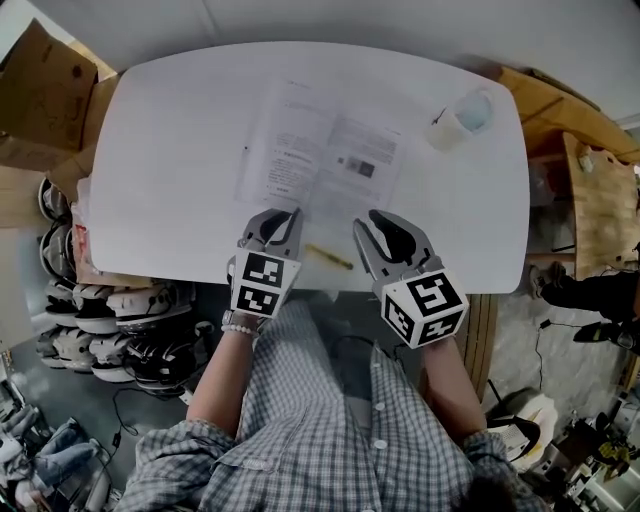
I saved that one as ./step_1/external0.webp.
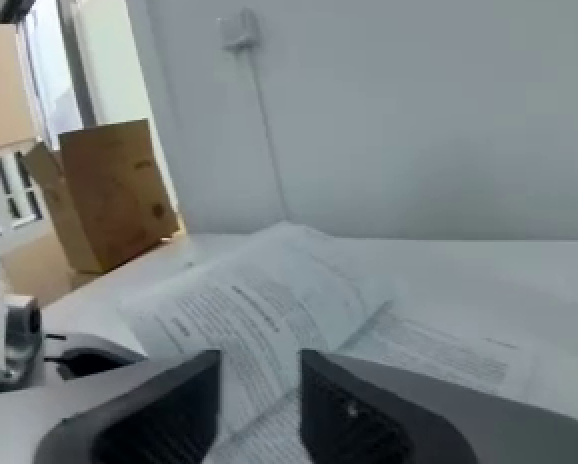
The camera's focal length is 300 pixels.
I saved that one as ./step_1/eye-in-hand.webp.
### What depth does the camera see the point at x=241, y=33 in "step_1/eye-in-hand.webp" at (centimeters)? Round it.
62cm

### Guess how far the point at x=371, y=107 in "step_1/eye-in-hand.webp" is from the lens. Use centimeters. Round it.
60cm

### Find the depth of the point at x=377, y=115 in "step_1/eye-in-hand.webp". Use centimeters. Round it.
60cm

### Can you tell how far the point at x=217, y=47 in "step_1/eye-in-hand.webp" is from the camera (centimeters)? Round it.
68cm

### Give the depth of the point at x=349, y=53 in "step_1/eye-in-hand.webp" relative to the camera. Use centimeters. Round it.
57cm

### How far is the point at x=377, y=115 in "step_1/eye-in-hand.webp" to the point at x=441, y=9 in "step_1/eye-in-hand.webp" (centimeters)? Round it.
24cm

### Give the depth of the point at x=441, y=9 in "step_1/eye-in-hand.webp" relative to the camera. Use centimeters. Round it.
46cm

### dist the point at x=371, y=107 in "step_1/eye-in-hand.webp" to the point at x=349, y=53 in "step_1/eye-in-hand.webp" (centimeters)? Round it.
12cm

